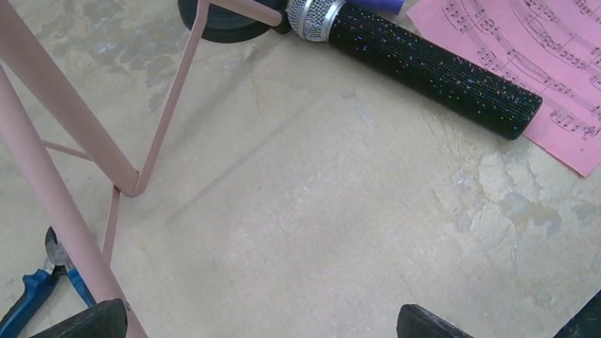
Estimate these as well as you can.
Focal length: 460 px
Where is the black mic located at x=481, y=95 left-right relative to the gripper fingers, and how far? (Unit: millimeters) About 168 mm right, I think.
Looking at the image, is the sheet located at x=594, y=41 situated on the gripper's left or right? Hmm, right.
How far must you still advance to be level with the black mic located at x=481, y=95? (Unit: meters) Around 0.250 m forward.
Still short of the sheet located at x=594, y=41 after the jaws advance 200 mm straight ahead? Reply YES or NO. YES.
